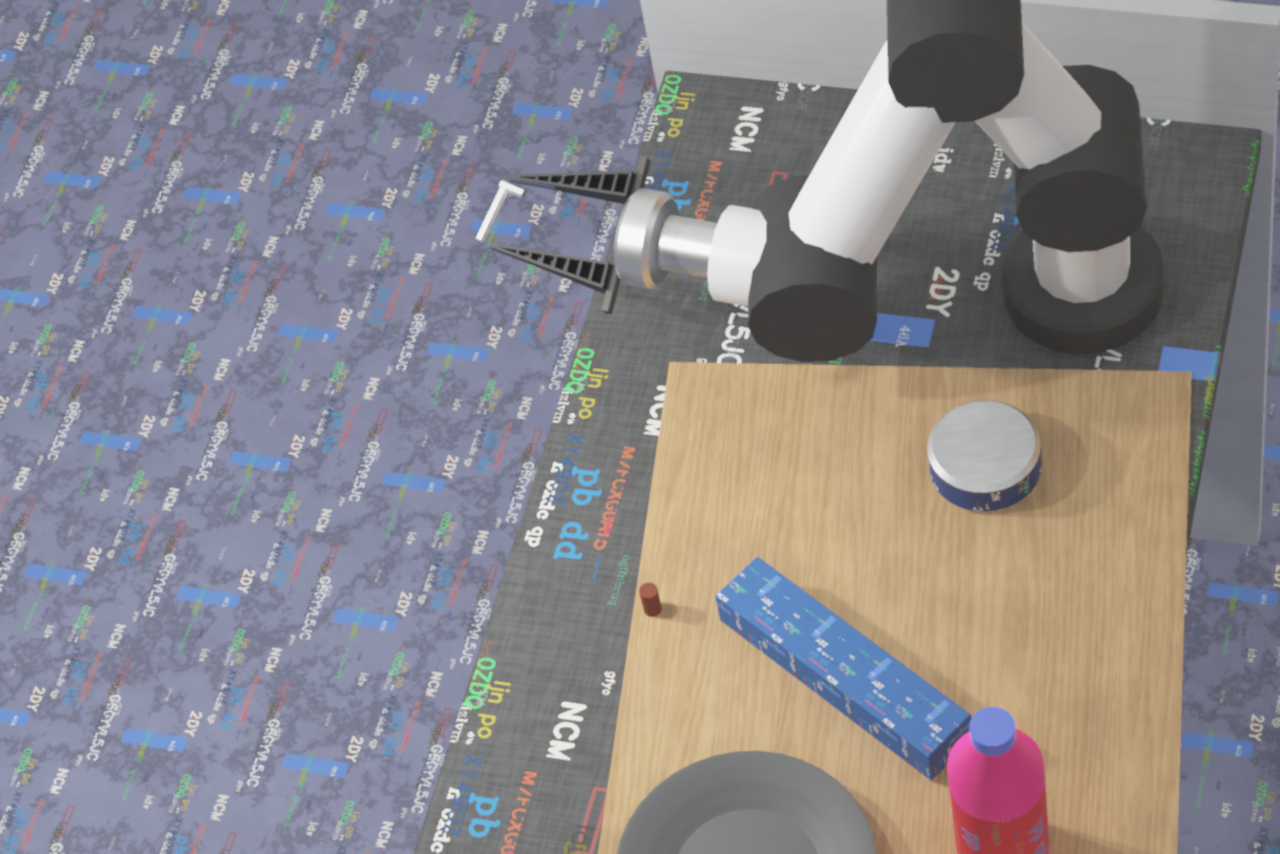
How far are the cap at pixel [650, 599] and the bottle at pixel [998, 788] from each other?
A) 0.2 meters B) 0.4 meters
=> B)
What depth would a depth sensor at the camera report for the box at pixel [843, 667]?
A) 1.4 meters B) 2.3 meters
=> B)
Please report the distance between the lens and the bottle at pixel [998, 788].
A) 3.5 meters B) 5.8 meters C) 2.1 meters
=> C)
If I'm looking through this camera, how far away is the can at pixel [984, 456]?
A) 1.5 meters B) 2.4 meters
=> B)
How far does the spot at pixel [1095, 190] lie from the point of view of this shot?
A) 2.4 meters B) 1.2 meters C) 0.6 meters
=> A)
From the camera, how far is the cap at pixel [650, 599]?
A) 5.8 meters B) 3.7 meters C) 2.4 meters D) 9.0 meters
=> C)
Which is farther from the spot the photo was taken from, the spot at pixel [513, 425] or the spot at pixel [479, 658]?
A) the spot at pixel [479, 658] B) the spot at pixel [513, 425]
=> B)
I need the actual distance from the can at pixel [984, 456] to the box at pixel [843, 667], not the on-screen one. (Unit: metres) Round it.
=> 0.2 meters.
